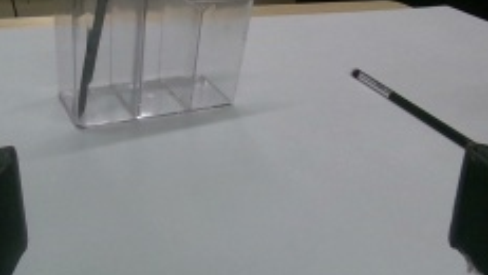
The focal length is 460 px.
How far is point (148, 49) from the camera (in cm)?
29.8
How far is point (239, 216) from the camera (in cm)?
25.5
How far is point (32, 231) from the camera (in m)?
0.229
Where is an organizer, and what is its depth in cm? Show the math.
Location: (174, 11)
Edges: (55, 40), (244, 40)
Apparent span = 244 − 55 = 189 px
Actual span ≈ 13.0 cm
Depth = focal length × actual span ÷ apparent span = 460 × 13.0 ÷ 189 = 31.6 cm
